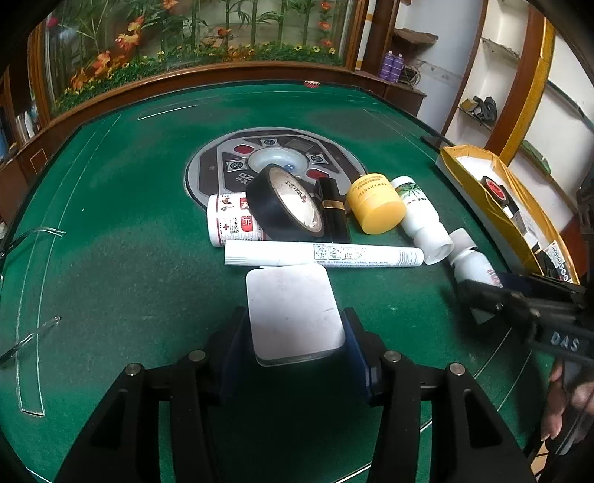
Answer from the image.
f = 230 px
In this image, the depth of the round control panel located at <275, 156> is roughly 22.9 centimeters.
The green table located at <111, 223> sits 15.2 centimeters from the camera.
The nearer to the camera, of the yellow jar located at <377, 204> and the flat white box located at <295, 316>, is the flat white box.
